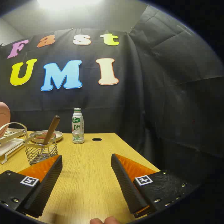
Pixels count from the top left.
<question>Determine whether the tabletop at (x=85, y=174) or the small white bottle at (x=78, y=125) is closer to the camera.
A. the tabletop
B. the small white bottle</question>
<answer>A.</answer>
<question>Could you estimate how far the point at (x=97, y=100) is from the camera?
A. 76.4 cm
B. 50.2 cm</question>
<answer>A.</answer>
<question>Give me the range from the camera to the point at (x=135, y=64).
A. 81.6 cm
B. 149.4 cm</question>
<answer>A.</answer>
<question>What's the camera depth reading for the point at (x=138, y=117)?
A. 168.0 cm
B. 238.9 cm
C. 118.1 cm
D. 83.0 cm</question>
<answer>D.</answer>
